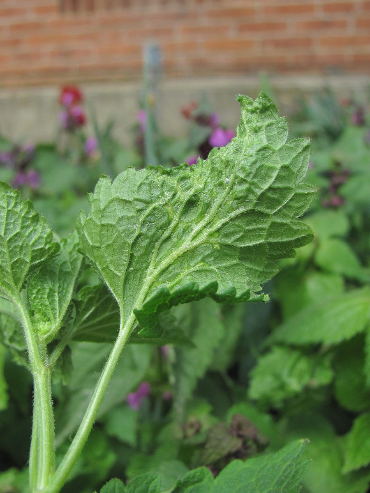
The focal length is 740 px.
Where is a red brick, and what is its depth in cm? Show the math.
Pixel: (289, 9)
Endpoints: (262, 10), (314, 8)
Size in the image = √((314 − 262)² + (10 − 8)²) = 52 px
Actual size ≈ 20.0 cm
Distance from the camera = focal length × actual size / size in the image = 740 × 20.0 / 52 = 284.6 cm
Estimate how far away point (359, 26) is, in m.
2.812
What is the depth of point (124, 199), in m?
0.739
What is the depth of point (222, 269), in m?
0.737
